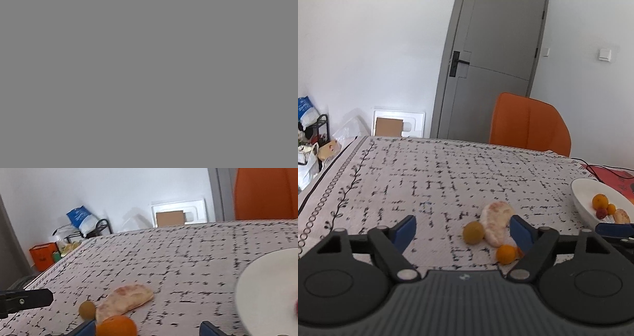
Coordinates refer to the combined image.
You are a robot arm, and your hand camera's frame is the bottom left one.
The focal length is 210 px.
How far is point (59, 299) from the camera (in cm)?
34.5
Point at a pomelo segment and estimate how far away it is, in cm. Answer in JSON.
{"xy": [125, 301], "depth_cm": 28.3}
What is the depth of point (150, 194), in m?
1.746
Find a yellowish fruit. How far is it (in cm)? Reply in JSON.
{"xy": [87, 309], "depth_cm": 27.6}
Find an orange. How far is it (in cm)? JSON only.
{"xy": [119, 332], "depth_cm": 20.7}
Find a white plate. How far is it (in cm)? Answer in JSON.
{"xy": [267, 273], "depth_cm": 23.1}
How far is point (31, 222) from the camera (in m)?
2.371
